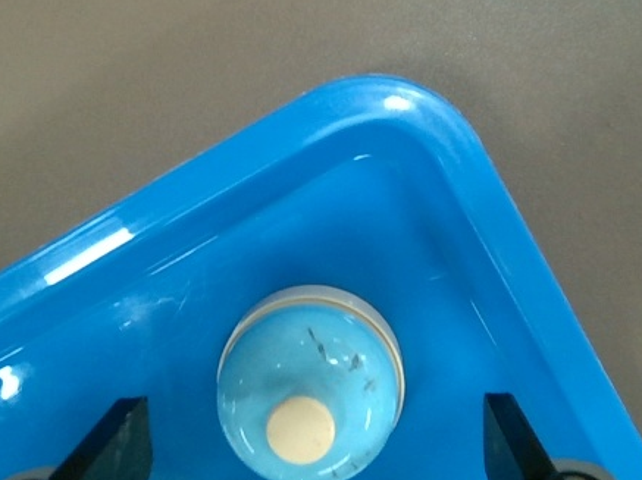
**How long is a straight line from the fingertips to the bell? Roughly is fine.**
5 millimeters

